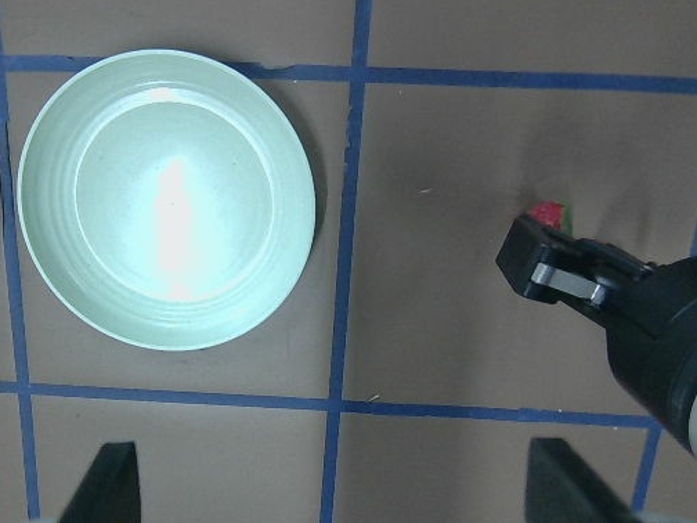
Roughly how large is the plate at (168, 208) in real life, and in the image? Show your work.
Real size ~ 19.6 cm
Edge pixels: (165, 50), (165, 349)
Size in the image = 349 - 50 = 299 px
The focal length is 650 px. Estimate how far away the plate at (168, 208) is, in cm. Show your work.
Distance = focal length * real size / size in the image = 650 * 19.6 / 299 = 42.6 cm
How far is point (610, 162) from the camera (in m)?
0.42
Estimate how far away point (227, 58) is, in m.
0.42
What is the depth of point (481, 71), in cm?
41.2
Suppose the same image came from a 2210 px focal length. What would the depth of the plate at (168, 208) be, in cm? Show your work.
Distance = focal length * real size / size in the image = 2210 * 19.6 / 299 = 144.9 cm
